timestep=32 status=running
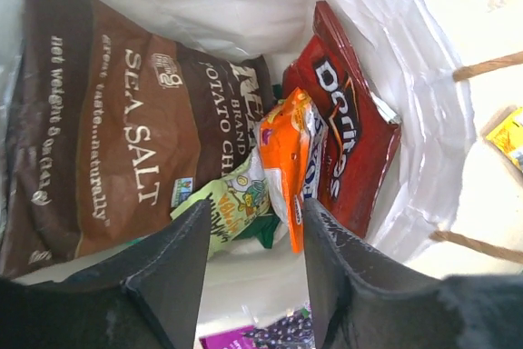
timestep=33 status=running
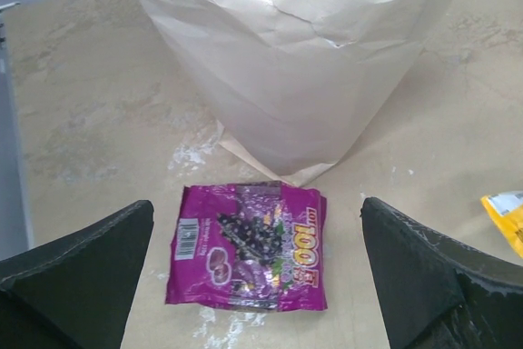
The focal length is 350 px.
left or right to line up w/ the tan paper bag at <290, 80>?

right

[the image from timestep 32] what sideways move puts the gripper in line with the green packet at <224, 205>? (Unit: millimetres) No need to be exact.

36 left

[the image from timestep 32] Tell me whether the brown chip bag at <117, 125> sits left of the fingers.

yes

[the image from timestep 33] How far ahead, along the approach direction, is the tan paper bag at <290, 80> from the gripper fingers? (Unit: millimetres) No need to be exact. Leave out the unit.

135

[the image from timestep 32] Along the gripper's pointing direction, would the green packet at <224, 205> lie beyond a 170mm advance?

no

